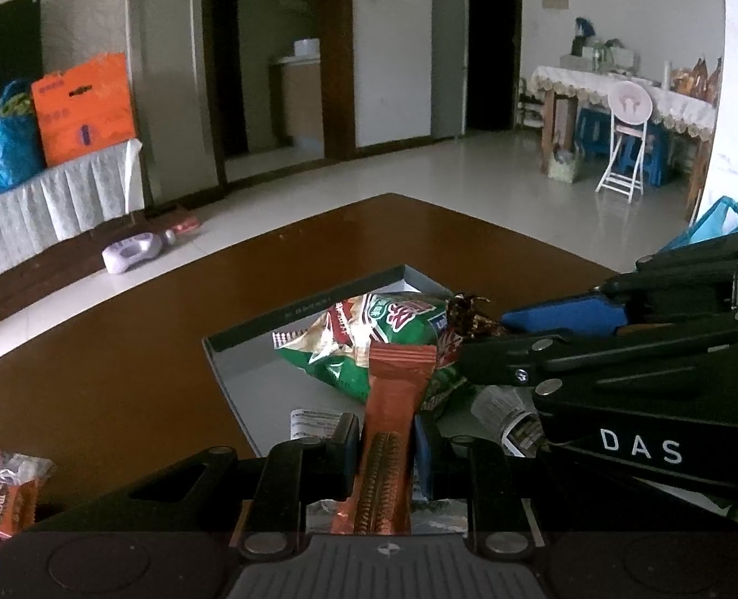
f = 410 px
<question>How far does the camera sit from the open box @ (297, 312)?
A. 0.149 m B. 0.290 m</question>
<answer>B</answer>
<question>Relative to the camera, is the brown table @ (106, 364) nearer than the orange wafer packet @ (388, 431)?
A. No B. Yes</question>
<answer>A</answer>
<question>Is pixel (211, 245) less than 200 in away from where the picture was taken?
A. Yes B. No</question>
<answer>A</answer>
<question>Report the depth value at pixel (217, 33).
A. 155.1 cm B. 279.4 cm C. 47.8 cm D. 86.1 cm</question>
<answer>B</answer>
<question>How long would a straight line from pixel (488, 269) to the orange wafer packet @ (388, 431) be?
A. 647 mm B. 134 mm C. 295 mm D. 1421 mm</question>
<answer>C</answer>
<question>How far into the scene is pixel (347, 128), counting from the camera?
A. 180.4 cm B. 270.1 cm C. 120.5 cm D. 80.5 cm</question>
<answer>B</answer>
